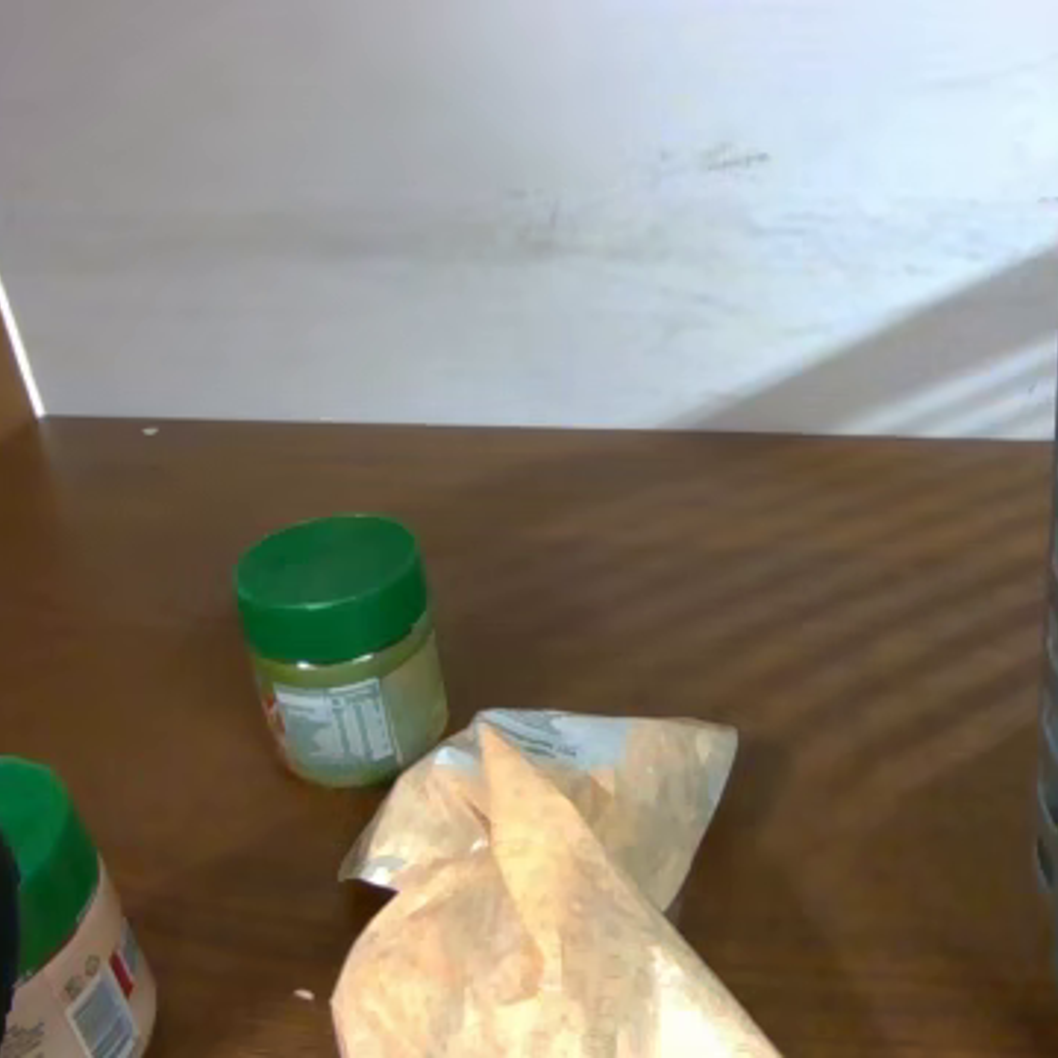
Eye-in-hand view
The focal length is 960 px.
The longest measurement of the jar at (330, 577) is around 0.097 m.
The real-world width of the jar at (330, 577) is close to 0.061 m.
